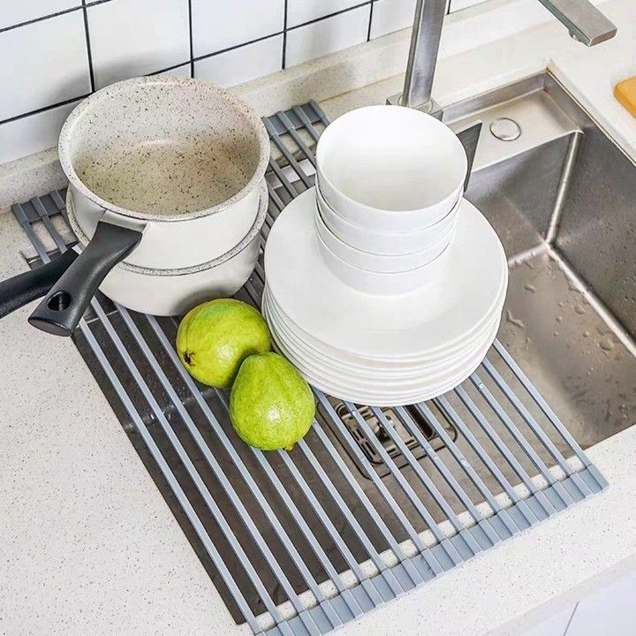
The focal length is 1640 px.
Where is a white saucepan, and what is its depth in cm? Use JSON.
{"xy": [155, 183], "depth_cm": 145.8}
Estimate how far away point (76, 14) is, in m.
1.419
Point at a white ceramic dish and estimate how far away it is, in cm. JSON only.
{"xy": [385, 314], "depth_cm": 136.0}
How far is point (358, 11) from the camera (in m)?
1.584
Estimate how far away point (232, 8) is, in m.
1.498
